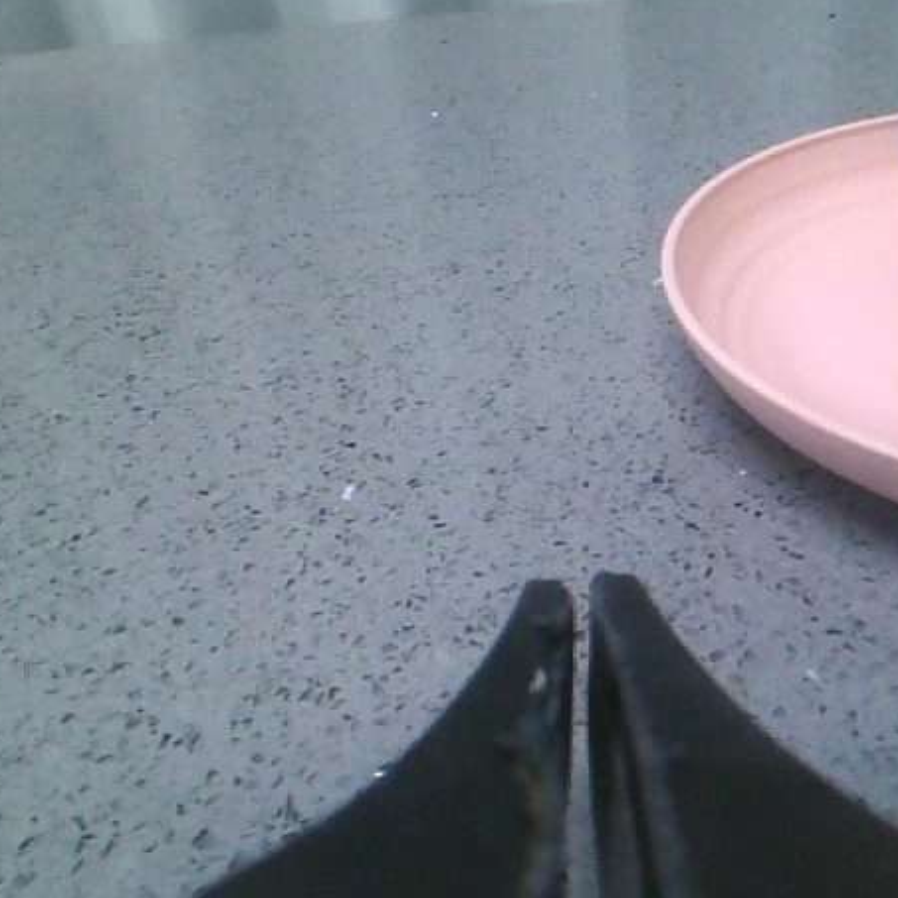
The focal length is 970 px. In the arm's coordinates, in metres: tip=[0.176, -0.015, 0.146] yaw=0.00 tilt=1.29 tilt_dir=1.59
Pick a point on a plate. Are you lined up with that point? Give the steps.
Plate: at (831, 318)
Going straight down, the gripper lands at: (577, 887)
Offset right in the image: about 0.069 m
Offset up in the image: about 0.155 m
Image right, in the arm's axes = (cos(yaw), sin(yaw)) = (cos(0.00), sin(0.00)) = (1.000, 0.000)
Image up, in the arm's axes = (-sin(yaw), cos(yaw)) = (0.000, 1.000)
Move = offset right * image right + offset up * image up = 0.069 * (1.000, 0.000) + 0.155 * (0.000, 1.000) = (0.069, 0.155) m
New position = tip + move = (0.176, -0.015) + (0.069, 0.155) = (0.245, 0.140) m
Length of the move = sqrt(0.069^2 + 0.155^2) = 0.170 m
Lined up (within 0.02 m)? 0.170 >= 0.02, so no
